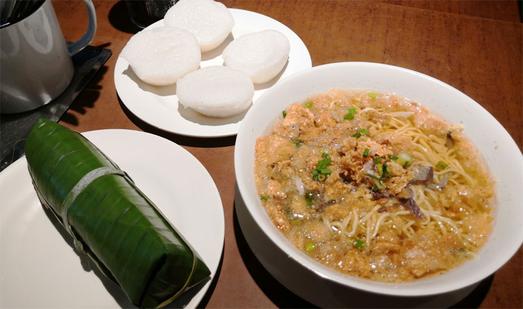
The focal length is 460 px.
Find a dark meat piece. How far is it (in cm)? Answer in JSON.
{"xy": [412, 205], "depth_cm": 29.6}
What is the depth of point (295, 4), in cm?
51.6
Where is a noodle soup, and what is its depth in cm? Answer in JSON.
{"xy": [374, 186], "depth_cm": 30.3}
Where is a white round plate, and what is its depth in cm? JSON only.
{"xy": [189, 118], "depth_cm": 37.9}
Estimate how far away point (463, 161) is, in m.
0.323
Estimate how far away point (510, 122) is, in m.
0.399
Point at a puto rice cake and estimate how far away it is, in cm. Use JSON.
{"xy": [162, 54], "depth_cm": 40.9}
